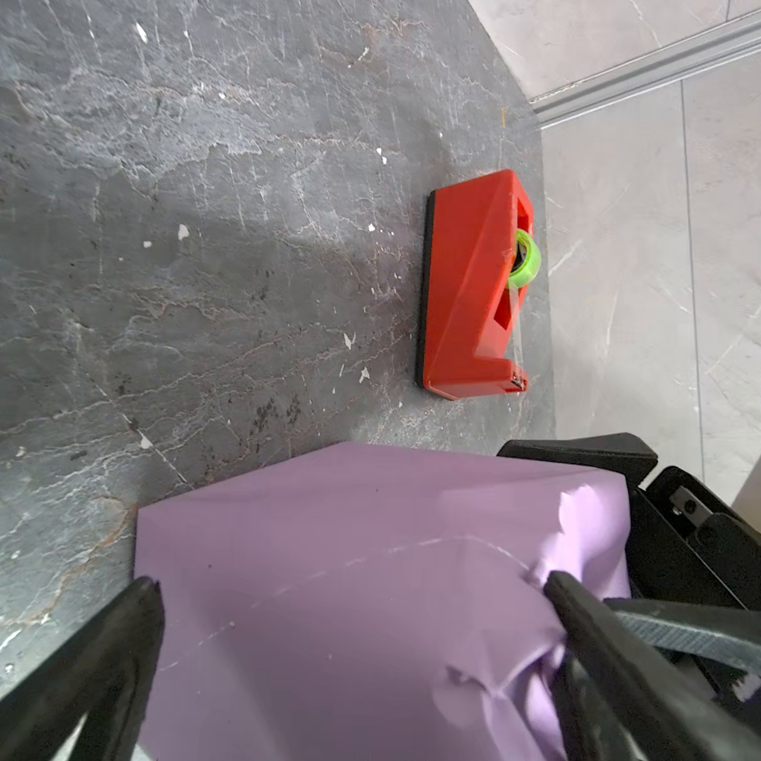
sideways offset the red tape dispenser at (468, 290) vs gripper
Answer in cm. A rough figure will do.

Right: 9 centimeters

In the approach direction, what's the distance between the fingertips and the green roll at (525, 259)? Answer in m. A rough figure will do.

0.24 meters

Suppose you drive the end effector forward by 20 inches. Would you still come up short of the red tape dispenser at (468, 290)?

No

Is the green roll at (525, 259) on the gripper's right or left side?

Right

